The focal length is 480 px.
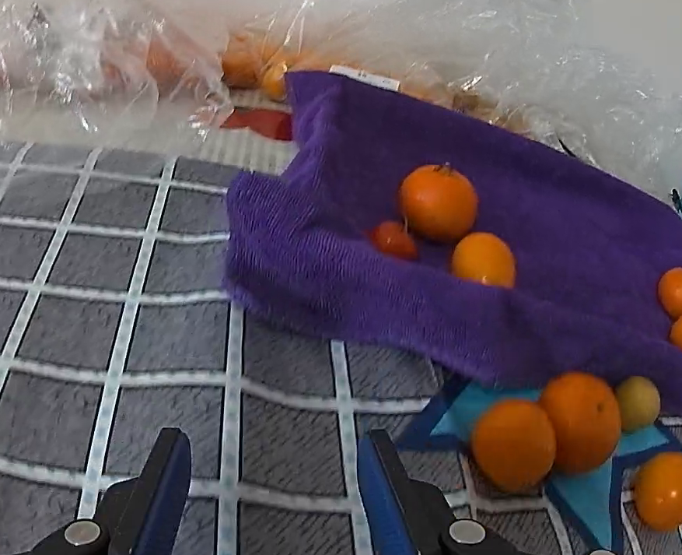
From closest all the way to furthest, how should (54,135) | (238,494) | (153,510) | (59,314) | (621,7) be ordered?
(153,510) → (238,494) → (59,314) → (54,135) → (621,7)

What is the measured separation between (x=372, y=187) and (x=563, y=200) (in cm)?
18.4

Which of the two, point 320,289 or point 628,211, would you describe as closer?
point 320,289

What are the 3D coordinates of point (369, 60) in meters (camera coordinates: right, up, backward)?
(0.028, 0.181, -0.372)

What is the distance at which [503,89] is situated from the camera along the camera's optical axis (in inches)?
15.59

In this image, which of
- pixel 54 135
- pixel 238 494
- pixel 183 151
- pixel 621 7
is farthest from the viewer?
pixel 621 7

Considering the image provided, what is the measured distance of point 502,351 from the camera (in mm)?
174

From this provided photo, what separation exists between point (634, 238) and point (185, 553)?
1.294 feet

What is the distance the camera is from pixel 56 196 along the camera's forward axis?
0.202 meters

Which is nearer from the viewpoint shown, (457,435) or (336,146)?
(457,435)

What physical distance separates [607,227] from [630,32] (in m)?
0.282

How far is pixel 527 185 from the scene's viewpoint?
34.9 centimetres

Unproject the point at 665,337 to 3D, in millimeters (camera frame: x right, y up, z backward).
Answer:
(214, -33, -259)

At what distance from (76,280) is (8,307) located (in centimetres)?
3.1

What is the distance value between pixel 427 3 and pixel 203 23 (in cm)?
19.5

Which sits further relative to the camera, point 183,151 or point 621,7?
point 621,7

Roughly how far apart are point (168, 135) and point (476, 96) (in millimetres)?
274

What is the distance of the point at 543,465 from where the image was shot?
0.148m

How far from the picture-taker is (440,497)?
0.086 meters

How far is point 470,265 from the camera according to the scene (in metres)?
0.209

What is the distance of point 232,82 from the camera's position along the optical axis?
36.6cm

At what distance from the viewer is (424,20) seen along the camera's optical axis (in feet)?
1.252

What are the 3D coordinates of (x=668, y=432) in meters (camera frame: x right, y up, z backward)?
(0.180, -0.076, -0.204)
